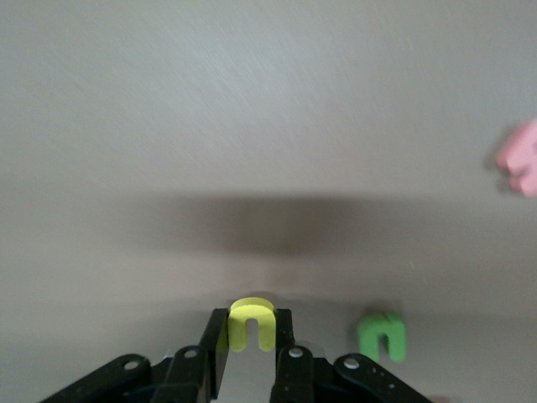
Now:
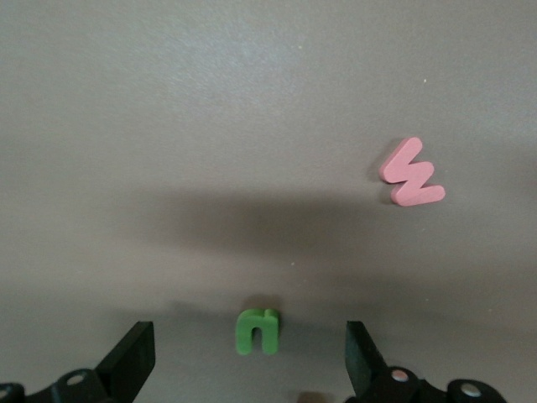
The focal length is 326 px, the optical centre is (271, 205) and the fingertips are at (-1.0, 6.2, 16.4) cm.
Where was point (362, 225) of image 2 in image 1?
[484, 219]
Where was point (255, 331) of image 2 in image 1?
[379, 338]
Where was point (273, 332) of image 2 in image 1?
[400, 337]
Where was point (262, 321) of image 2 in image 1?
[387, 328]
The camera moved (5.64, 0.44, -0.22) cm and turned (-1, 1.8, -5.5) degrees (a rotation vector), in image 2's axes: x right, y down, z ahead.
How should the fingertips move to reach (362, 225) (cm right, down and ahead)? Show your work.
In image 1: (484, 219)
Lens distortion: small
With the camera's turn undone = (484, 219) rotated by (1, -1.8, 5.5) degrees = (467, 233)
Shift in x = 467 - 362 = 105 px
Pixels from centre = 467 - 271 = 196 px
Depth = (focal length * move right - pixels from centre * move ahead) / shift = (326 * 5.64 - 196 * (-0.22)) / 105 = (1838.64 - (-43.12)) / 105 = 1881.76 / 105 = 17.9 cm
Right of the camera = (x - centre x) * depth / focal length = (362 - 271) * 17.9 / 326 = 5.0 cm
Down from the camera = (y - centre y) * depth / focal length = (225 - 205) * 17.9 / 326 = 1.1 cm
From the fingertips = (right, down, depth) - fingertips = (5.0, 1.1, 17.9) - (-1.0, 6.2, 16.4) = (6.0, -5.1, 1.5) cm
Is that point where the fingertips would close? no
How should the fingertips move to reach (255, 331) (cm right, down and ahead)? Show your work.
In image 1: (379, 338)
Lens distortion: small
With the camera's turn undone = (379, 338) rotated by (1, -1.8, 5.5) degrees = (354, 339)
Shift in x = 354 - 255 = 99 px
Pixels from centre = 354 - 271 = 83 px
Depth = (focal length * move right - pixels from centre * move ahead) / shift = (326 * 5.64 - 83 * (-0.22)) / 99 = (1838.64 - (-18.26)) / 99 = 1856.9 / 99 = 18.8 cm
Right of the camera = (x - centre x) * depth / focal length = (255 - 271) * 18.8 / 326 = -0.9 cm
Down from the camera = (y - centre y) * depth / focal length = (331 - 205) * 18.8 / 326 = 7.3 cm
From the fingertips = (right, down, depth) - fingertips = (-0.9, 7.3, 18.8) - (-1.0, 6.2, 16.4) = (0.1, 1.1, 2.4) cm
Is that point where the fingertips would close? no
